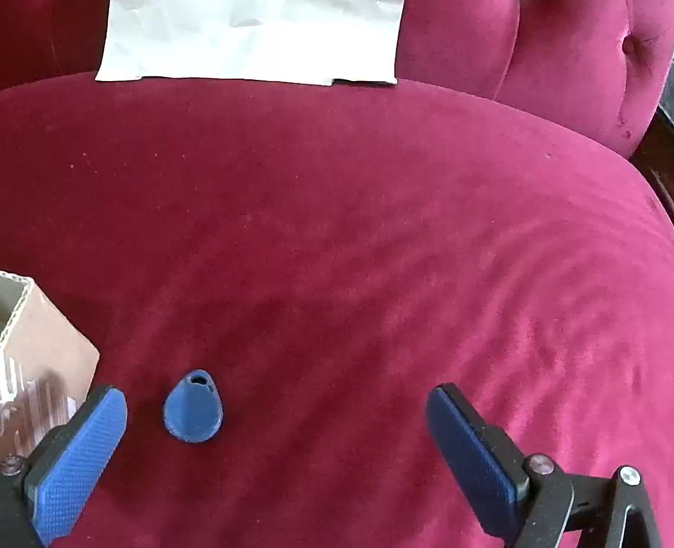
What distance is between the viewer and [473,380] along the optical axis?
0.578ft

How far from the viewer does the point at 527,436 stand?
0.539 feet

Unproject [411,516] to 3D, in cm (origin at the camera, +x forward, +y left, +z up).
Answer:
(13.8, -3.8, -10.8)

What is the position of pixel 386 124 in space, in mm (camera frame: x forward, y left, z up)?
(279, -43, 119)

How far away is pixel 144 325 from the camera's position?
165 mm

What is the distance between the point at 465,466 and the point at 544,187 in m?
0.264

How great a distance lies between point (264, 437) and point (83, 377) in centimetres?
9.0

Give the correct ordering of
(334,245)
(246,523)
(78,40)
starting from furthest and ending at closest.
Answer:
1. (78,40)
2. (334,245)
3. (246,523)

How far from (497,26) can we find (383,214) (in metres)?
0.289

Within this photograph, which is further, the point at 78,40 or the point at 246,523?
the point at 78,40

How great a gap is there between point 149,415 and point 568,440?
22.5 cm

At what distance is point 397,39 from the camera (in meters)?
0.322

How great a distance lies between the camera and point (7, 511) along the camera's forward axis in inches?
1.46

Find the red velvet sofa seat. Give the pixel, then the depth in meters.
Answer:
(375, 255), 0.206 meters

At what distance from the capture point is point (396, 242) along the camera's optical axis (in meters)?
0.213

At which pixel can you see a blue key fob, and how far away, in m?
(194, 407), 0.146 m

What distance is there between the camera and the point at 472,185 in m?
0.253

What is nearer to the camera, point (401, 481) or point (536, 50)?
point (401, 481)

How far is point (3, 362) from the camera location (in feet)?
0.266

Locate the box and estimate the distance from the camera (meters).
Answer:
[47, 344], 0.107 meters
